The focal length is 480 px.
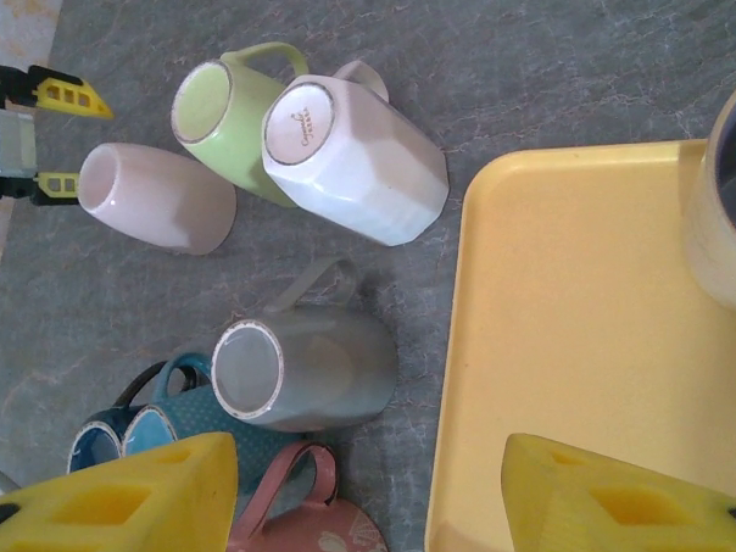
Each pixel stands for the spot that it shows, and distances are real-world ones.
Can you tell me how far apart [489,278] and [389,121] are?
11.3cm

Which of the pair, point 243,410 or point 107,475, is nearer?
point 107,475

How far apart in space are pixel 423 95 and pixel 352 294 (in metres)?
0.152

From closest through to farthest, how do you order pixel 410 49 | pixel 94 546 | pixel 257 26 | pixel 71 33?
pixel 94 546 < pixel 410 49 < pixel 257 26 < pixel 71 33

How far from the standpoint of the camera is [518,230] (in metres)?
0.291

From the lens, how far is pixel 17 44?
657mm

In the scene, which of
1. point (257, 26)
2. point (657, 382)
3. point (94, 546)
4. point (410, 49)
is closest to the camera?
point (94, 546)

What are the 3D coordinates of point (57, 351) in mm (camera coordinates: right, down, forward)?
(-348, 85, 530)

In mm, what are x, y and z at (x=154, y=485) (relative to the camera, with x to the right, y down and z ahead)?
(-31, 31, 69)

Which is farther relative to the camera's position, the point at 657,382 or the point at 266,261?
the point at 266,261

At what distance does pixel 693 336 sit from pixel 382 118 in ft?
0.640

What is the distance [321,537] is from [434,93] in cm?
29.8

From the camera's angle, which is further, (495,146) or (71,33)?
(71,33)

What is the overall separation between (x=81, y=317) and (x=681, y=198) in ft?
1.826

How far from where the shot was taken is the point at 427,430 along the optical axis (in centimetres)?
30.4

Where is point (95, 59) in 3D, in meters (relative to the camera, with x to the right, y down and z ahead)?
(-0.338, -0.269, 0.586)

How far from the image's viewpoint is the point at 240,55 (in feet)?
1.043

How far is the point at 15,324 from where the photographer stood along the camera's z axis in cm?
58.8

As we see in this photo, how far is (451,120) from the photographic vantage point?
0.328 m

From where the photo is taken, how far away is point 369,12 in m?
0.378

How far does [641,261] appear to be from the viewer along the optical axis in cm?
25.6

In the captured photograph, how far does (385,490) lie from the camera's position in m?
0.312

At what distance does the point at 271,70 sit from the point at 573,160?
0.280 meters
